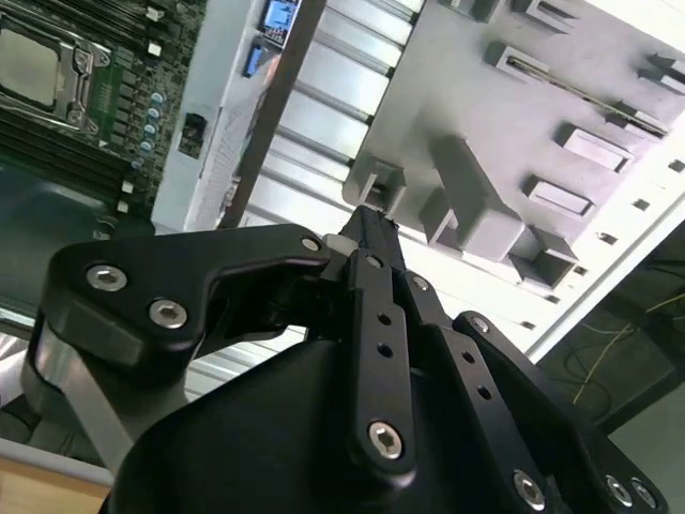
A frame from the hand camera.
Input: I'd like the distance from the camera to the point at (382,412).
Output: About 6.8 cm.
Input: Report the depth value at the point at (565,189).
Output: About 35.9 cm.
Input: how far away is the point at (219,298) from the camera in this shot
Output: About 9.2 cm.
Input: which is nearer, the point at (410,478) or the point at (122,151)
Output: The point at (410,478).
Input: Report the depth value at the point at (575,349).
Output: About 153.7 cm.
